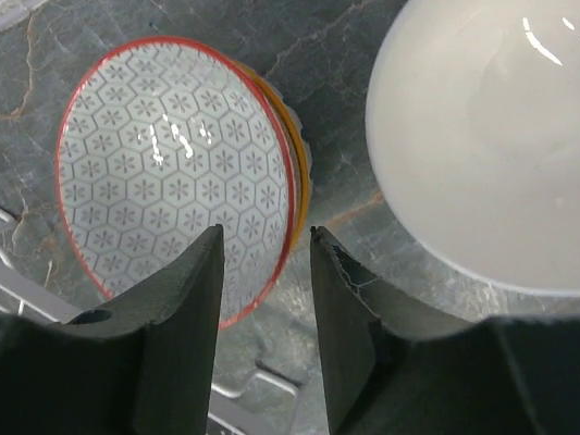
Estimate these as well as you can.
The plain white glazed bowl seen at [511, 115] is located eleven centimetres from the end effector's fingertips.
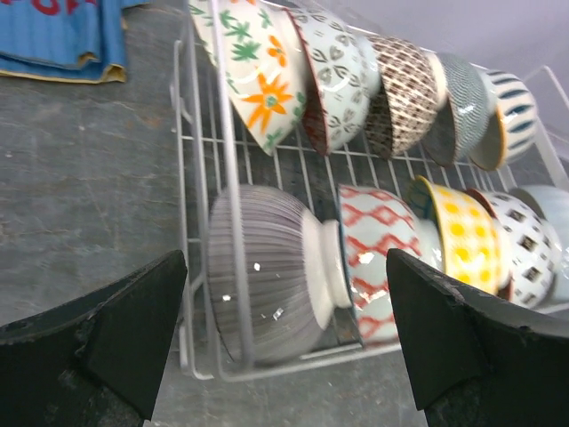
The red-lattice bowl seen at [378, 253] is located six centimetres from the end effector's fingertips.
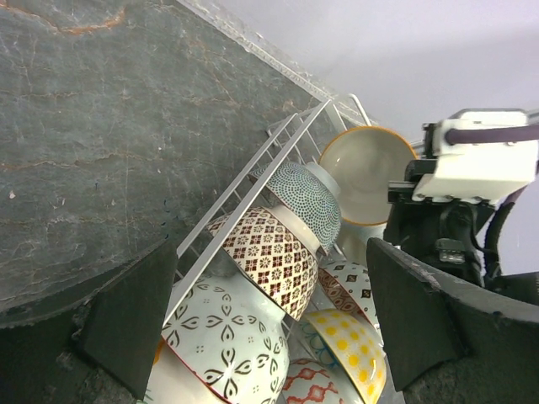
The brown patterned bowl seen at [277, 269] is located ten centimetres from the end effector's fingertips.
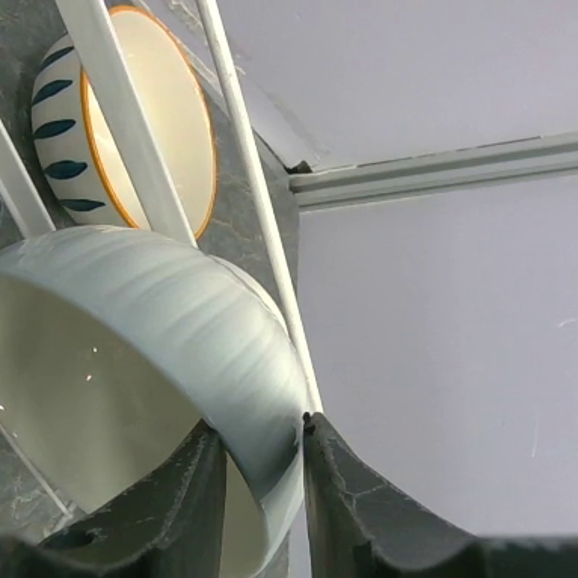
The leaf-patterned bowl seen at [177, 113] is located twenty-four centimetres from the end effector's fingertips.
